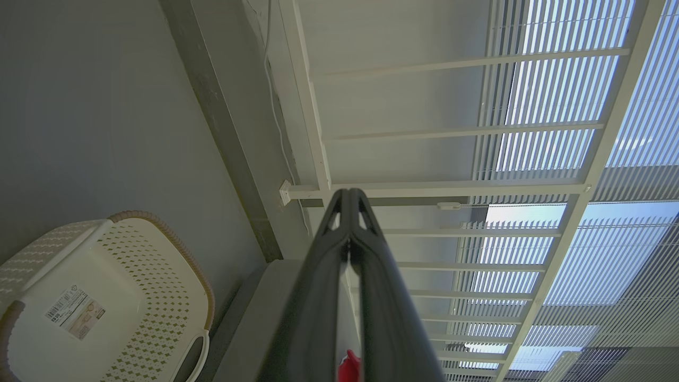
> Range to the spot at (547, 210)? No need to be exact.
Its depth is about 38 inches.
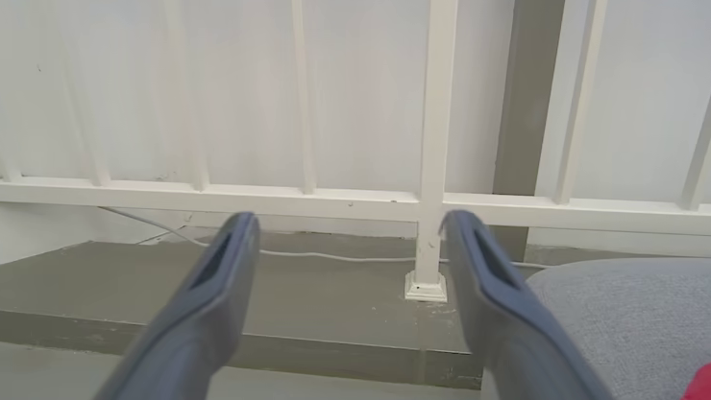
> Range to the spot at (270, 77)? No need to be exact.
Its depth is about 38 inches.
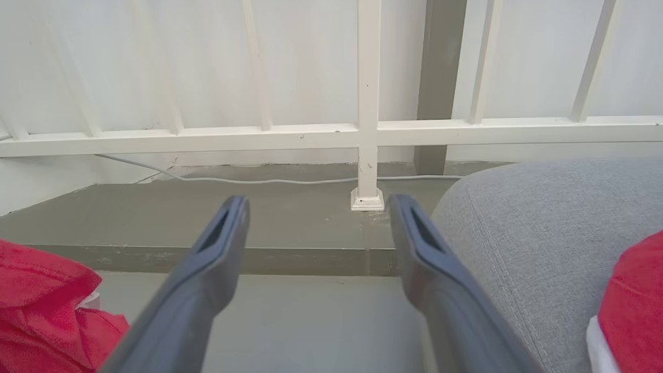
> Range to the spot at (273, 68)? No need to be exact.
Its depth is about 35 inches.
